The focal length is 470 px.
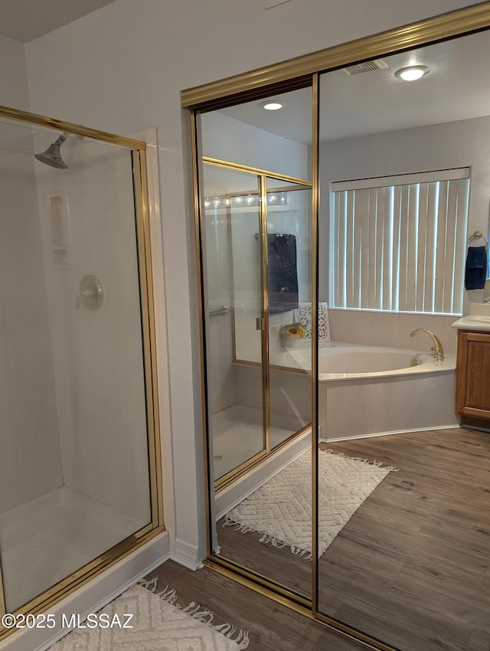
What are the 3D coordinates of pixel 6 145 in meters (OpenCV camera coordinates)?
(-1.04, -0.78, 2.04)

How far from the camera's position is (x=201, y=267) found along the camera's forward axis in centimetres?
217

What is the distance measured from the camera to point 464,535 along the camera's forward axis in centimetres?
204

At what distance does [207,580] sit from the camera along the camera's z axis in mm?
2170

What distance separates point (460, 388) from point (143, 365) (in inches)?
57.4

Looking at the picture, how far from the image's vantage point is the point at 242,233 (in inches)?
100

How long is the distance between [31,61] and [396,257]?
2.16 metres

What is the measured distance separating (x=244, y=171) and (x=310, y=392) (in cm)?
113

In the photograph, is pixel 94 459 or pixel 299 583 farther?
pixel 94 459

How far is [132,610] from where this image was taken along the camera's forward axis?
2.01 meters

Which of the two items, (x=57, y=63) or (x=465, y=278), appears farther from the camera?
(x=57, y=63)

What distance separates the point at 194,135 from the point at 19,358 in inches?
53.9

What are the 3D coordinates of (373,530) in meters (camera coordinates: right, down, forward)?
(0.60, 0.96, 2.20)

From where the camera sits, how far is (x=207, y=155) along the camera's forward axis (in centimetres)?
221

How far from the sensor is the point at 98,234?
223cm

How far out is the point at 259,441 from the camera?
2.64 meters

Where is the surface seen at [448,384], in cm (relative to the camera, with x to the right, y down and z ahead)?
(89, 26, 206)

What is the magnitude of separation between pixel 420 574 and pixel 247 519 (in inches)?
33.6

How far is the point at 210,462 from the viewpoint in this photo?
7.58ft

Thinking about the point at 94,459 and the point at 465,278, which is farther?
the point at 94,459

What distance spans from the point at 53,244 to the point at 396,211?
1617 millimetres
